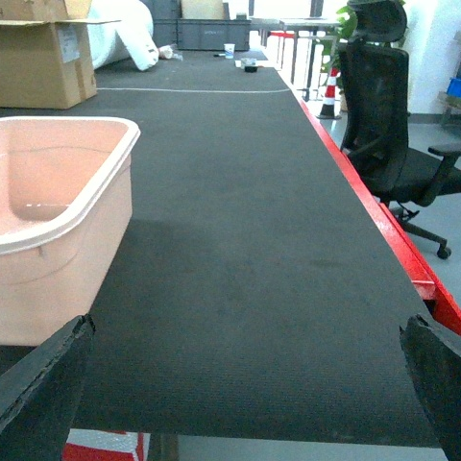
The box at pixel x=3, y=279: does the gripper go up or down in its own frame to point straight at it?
Down.
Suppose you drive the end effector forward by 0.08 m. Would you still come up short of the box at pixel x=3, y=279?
Yes.
